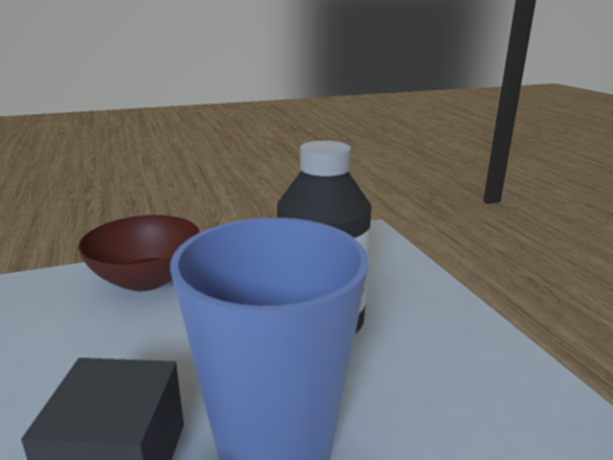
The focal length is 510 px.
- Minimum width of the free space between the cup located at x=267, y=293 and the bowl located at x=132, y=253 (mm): 120
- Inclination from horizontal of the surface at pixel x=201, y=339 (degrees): 83
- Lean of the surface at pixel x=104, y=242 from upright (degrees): 28
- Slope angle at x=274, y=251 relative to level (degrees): 83
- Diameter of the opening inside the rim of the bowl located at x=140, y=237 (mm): 86
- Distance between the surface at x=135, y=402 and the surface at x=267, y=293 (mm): 77
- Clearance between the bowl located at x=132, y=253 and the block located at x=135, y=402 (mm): 103
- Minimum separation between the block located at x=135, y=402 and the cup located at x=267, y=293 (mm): 16
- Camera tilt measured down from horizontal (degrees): 25
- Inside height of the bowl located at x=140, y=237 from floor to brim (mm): 30
